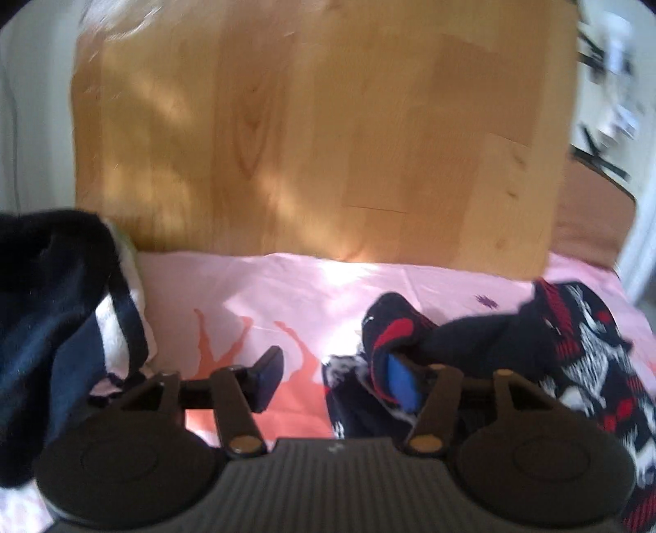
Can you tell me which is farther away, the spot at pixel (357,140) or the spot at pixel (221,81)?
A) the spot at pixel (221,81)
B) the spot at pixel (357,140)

B)

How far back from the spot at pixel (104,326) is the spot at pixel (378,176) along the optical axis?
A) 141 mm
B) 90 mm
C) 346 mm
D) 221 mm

D)

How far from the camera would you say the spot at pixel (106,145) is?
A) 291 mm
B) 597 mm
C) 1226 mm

A)

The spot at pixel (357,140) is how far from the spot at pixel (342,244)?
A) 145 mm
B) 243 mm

A)

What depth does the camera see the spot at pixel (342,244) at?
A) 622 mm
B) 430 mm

B)

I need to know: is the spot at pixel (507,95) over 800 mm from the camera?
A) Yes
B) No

B)

